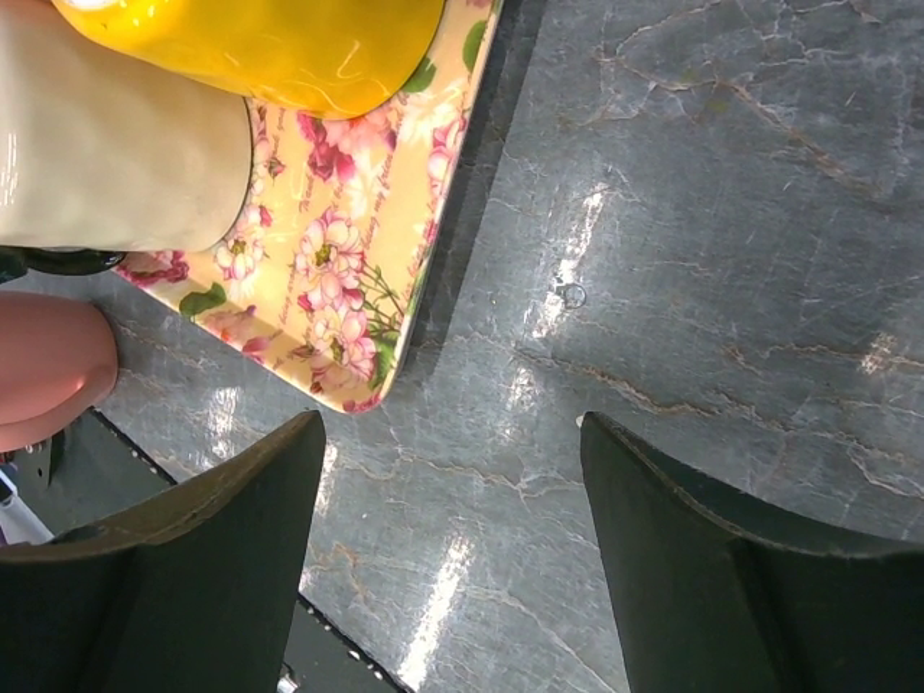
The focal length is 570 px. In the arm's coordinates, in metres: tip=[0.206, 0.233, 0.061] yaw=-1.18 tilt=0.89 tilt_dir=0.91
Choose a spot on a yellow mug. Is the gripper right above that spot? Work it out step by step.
Yellow mug: pixel (332, 58)
Where the gripper would land: (529, 393)
Gap right in the image ≈ -0.045 m
Gap up in the image ≈ 0.104 m
Image right, in the arm's axes = (cos(yaw), sin(yaw)) = (cos(-1.18), sin(-1.18)) = (0.381, -0.925)
Image up, in the arm's axes = (-sin(yaw), cos(yaw)) = (0.925, 0.381)
Move = gap right × image right + gap up × image up = -0.045 × (0.381, -0.925) + 0.104 × (0.925, 0.381) = (0.079, 0.081) m
New position = tip + move = (0.206, 0.233) + (0.079, 0.081) = (0.285, 0.314) m
Distance to move = √(0.079² + 0.081²) = 0.113 m
Lined up (within 0.02 m)? 0.113 ≥ 0.02, so no
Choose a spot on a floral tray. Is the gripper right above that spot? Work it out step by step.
Floral tray: pixel (309, 288)
Where the gripper would land: (529, 393)
Gap right in the image ≈ -0.095 m
Gap up in the image ≈ 0.036 m
Image right, in the arm's axes = (cos(yaw), sin(yaw)) = (cos(-1.18), sin(-1.18)) = (0.381, -0.925)
Image up, in the arm's axes = (-sin(yaw), cos(yaw)) = (0.925, 0.381)
Move = gap right × image right + gap up × image up = -0.095 × (0.381, -0.925) + 0.036 × (0.925, 0.381) = (-0.003, 0.102) m
New position = tip + move = (0.206, 0.233) + (-0.003, 0.102) = (0.203, 0.335) m
Distance to move = √((-0.003)² + 0.102²) = 0.102 m
Lined up (within 0.02 m)? 0.102 ≥ 0.02, so no
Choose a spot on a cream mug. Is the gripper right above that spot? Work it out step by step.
Cream mug: pixel (126, 155)
Where the gripper would land: (529, 393)
Gap right in the image ≈ -0.127 m
Gap up in the image ≈ 0.084 m
Image right, in the arm's axes = (cos(yaw), sin(yaw)) = (cos(-1.18), sin(-1.18)) = (0.381, -0.925)
Image up, in the arm's axes = (-sin(yaw), cos(yaw)) = (0.925, 0.381)
Move = gap right × image right + gap up × image up = -0.127 × (0.381, -0.925) + 0.084 × (0.925, 0.381) = (0.029, 0.149) m
New position = tip + move = (0.206, 0.233) + (0.029, 0.149) = (0.235, 0.382) m
Distance to move = √(0.029² + 0.149²) = 0.152 m
Lined up (within 0.02 m)? 0.152 ≥ 0.02, so no
